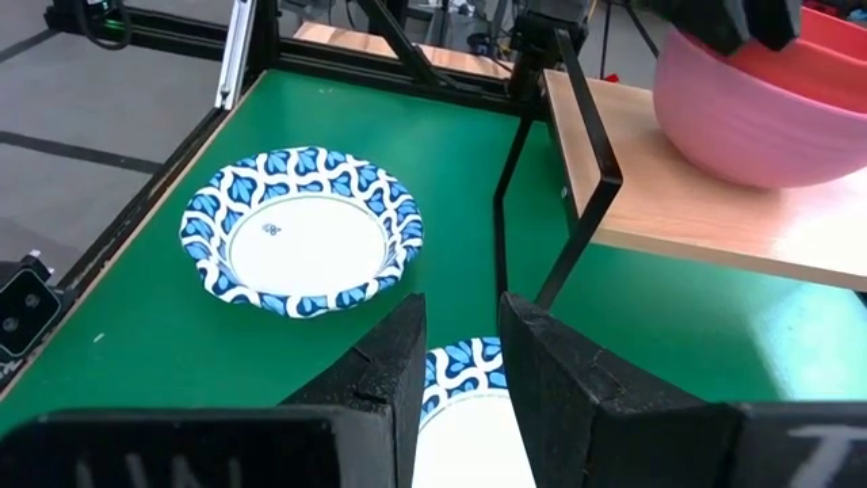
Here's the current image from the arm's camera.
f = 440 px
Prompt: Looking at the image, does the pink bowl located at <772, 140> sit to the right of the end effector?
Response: Yes.

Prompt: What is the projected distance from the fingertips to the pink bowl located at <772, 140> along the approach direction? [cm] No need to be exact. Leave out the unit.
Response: 15

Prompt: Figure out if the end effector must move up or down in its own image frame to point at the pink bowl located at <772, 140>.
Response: up

